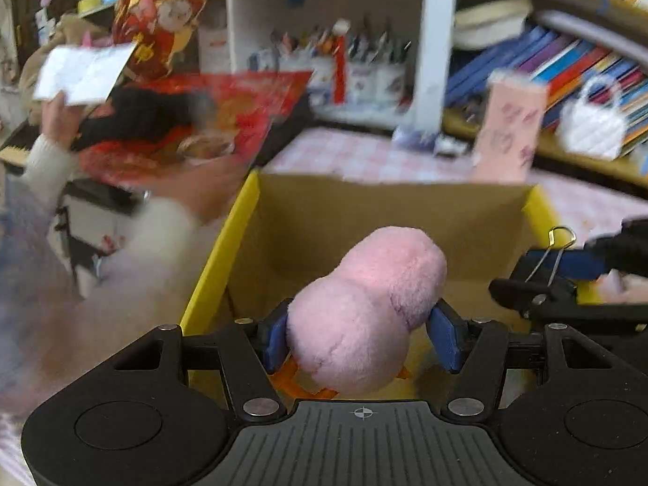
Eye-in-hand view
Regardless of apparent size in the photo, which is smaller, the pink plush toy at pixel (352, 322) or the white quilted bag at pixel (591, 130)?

the pink plush toy

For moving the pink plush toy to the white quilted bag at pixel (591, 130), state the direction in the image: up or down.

up

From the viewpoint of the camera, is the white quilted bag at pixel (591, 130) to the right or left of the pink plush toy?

right

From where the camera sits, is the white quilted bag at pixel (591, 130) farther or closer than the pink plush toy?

farther

